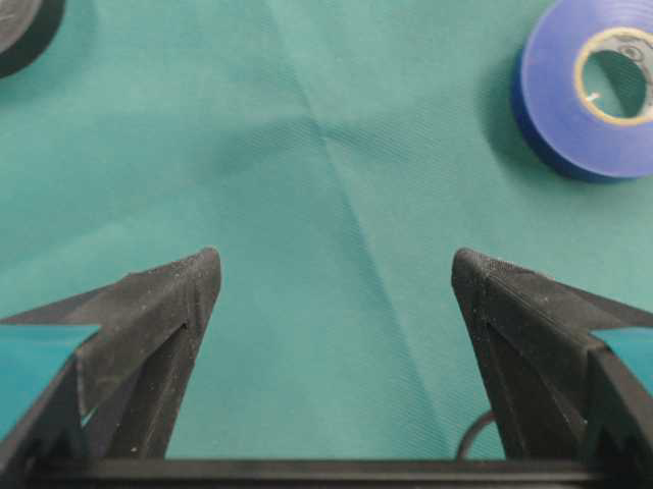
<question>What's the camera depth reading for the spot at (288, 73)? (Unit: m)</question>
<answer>0.262</answer>
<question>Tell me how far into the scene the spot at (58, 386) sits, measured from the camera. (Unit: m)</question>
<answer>0.090</answer>
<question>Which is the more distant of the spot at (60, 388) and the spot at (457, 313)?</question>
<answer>spot at (457, 313)</answer>
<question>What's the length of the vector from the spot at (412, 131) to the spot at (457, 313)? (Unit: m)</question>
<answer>0.074</answer>
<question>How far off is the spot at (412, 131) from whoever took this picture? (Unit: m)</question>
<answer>0.259</answer>
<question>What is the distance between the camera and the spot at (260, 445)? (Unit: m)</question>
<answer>0.251</answer>
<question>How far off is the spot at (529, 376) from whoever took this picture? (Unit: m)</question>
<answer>0.132</answer>
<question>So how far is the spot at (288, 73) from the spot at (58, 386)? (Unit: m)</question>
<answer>0.195</answer>
